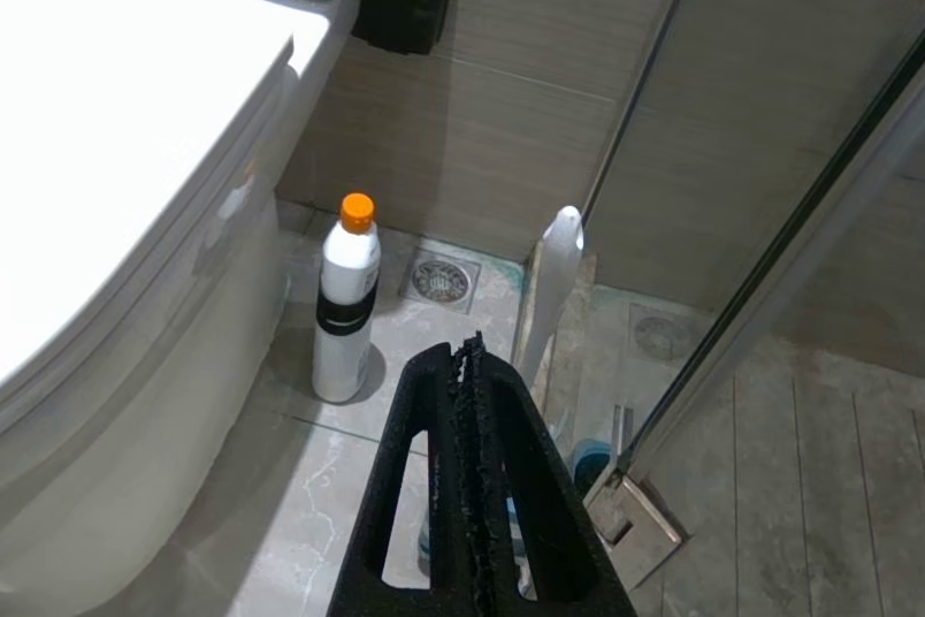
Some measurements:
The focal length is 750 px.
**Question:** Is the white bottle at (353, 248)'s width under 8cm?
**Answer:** Yep

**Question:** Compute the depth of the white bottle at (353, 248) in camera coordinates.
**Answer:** About 720mm.

